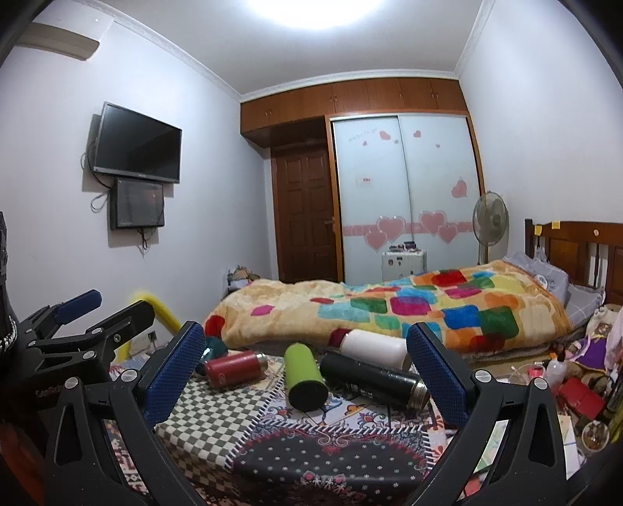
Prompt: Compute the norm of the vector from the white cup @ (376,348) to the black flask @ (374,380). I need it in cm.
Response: About 8 cm.

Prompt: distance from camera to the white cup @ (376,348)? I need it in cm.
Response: About 41 cm.

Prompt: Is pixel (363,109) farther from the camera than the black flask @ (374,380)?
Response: Yes.

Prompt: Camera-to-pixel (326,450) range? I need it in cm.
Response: About 25 cm.

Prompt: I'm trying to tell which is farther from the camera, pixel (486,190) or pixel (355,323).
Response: Pixel (486,190).

